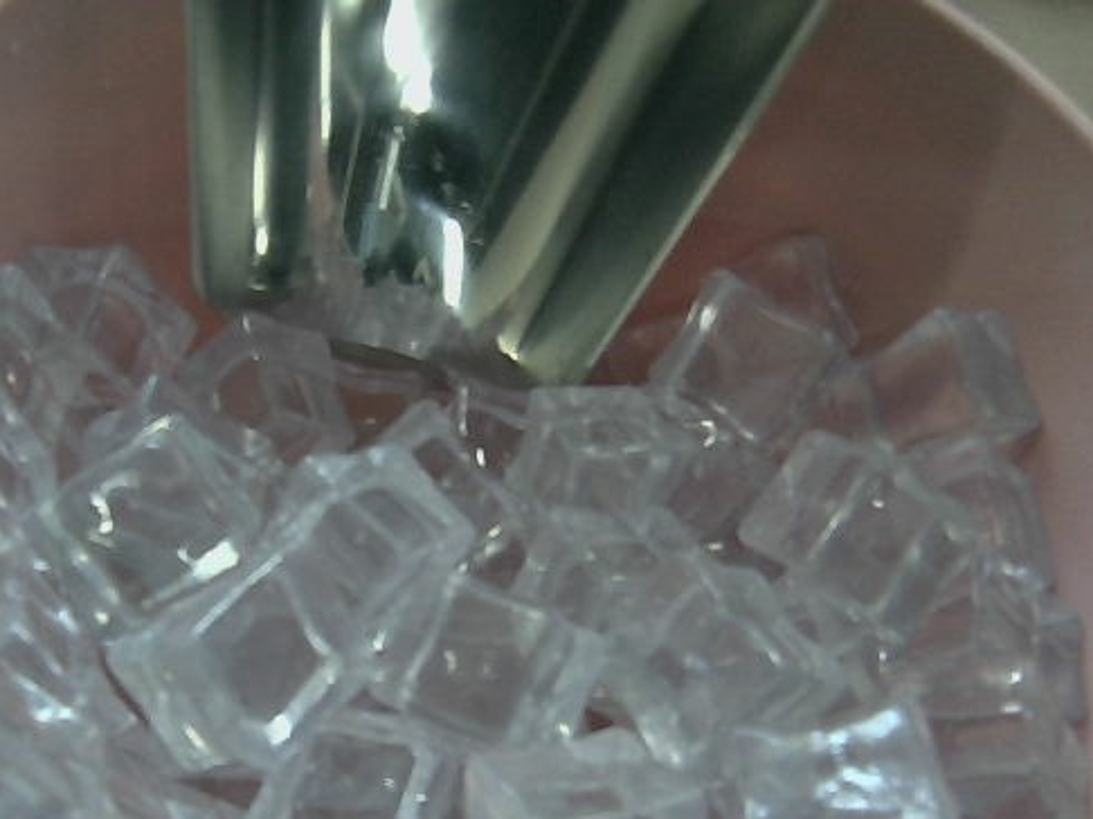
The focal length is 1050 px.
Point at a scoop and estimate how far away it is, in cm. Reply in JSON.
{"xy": [552, 124], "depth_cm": 14.7}
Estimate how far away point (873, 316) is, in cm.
19.8
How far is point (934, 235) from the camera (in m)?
0.194
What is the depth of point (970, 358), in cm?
18.6
